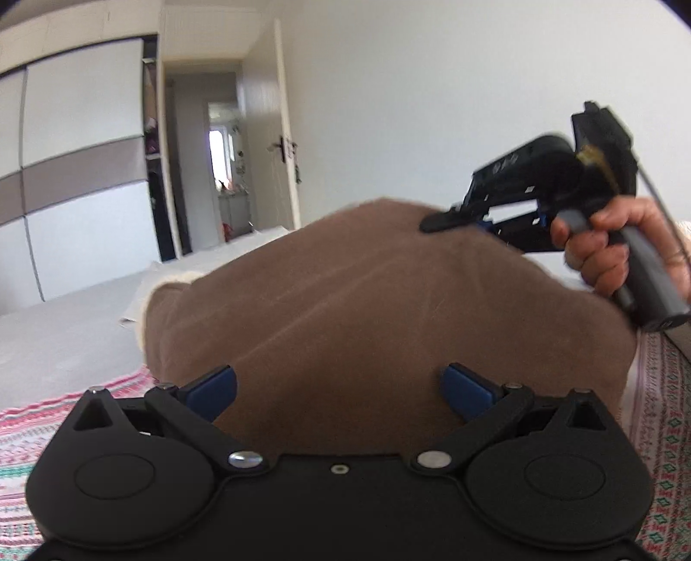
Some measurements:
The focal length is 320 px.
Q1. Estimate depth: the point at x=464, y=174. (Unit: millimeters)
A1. 1273

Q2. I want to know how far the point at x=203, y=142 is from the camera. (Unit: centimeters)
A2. 332.8

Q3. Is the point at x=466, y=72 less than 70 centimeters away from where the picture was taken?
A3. No.

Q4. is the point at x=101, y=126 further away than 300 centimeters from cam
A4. No.

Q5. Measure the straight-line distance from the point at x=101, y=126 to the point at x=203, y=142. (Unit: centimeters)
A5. 211.1

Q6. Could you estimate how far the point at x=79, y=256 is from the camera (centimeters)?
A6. 148.8

